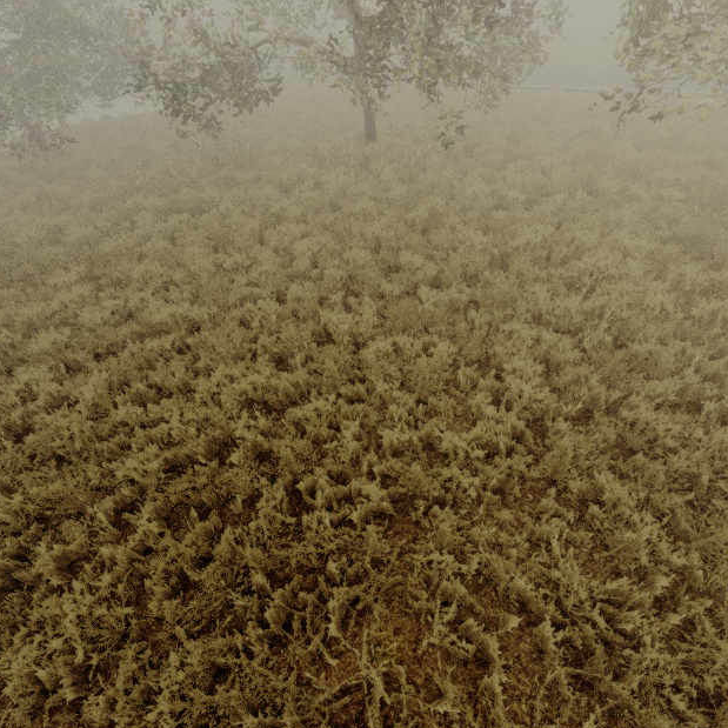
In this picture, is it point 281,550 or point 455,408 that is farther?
point 455,408

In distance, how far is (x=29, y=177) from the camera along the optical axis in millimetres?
14814

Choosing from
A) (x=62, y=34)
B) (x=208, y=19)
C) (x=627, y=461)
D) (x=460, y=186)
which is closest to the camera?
(x=627, y=461)

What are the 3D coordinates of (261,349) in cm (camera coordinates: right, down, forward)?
(-166, -23, 610)

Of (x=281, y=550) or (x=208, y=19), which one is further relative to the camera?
(x=208, y=19)

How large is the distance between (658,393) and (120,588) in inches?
257

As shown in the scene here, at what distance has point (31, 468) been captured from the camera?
5143 millimetres

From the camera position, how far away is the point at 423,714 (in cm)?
278

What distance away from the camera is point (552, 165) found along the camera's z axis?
33.7 ft

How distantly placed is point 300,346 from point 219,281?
7.42ft

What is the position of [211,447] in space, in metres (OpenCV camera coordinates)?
(-2.05, 1.12, 5.02)

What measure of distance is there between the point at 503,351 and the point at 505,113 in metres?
14.3

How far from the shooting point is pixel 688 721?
9.44 feet

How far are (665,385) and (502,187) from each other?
6.69 metres

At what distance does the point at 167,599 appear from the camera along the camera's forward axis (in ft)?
12.3

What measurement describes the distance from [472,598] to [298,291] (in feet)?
18.4

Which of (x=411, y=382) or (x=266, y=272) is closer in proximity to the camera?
(x=411, y=382)

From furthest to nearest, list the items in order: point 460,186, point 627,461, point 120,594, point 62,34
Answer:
point 62,34 > point 460,186 > point 627,461 > point 120,594

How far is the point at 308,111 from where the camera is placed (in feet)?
65.6

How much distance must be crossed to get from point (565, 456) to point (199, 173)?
14.9 meters

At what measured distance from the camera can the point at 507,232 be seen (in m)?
8.29

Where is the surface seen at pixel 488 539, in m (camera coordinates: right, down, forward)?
(1.29, 1.82, 3.90)

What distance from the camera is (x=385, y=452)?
485 cm
